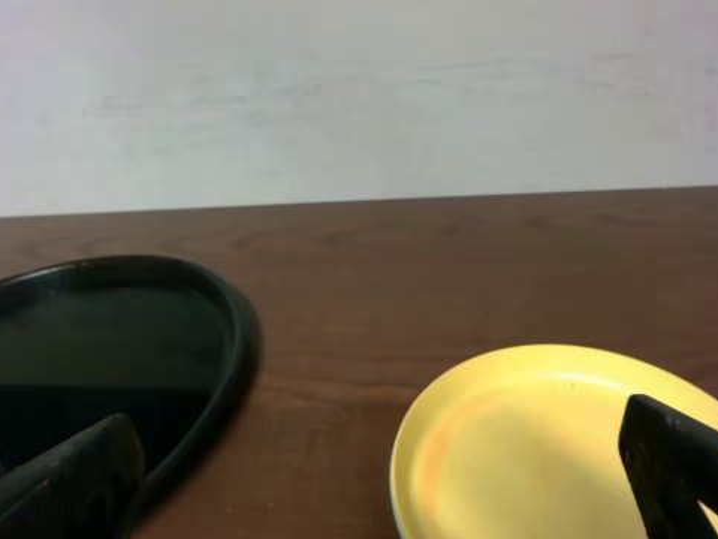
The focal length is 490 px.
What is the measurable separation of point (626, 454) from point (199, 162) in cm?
61.4

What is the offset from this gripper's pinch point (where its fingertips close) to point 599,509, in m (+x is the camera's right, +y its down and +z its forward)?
(0.122, 0.088, 0.150)

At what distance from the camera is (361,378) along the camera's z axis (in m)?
0.352

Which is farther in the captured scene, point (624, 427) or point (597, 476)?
point (597, 476)

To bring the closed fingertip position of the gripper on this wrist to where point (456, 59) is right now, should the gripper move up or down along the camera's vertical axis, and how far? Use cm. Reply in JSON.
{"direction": "up", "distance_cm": 26.4}

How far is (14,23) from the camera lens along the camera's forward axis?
562 mm

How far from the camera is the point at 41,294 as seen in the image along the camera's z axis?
48.9 cm

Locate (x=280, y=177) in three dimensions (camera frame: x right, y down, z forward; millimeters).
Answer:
(-100, -118, 621)

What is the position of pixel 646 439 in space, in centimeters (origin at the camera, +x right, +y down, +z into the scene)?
(5.2, 3.1, 8.6)

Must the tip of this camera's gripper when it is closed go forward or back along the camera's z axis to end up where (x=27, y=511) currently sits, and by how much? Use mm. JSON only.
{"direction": "back", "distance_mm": 28}

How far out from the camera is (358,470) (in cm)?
28.5

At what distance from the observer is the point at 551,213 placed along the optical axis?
544mm

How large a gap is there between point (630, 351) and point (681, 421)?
0.999 ft

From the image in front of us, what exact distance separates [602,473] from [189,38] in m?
0.569

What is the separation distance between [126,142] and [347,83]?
29.8cm

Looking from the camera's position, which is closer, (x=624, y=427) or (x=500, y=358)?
(x=624, y=427)

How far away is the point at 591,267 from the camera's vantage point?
1.456 feet

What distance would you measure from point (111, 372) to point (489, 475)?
293 mm

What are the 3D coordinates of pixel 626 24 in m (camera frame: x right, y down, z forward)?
(0.274, -0.251, 0.490)

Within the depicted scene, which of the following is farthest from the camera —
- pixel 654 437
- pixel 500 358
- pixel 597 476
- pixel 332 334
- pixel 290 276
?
pixel 290 276

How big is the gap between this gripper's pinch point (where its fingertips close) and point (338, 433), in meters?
0.227

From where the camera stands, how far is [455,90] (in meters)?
0.542

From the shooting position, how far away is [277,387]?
1.158ft

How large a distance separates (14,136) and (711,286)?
811 mm

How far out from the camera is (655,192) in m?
0.562

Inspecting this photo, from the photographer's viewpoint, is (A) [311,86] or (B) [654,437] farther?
(A) [311,86]

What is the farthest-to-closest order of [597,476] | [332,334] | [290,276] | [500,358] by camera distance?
[290,276]
[332,334]
[500,358]
[597,476]
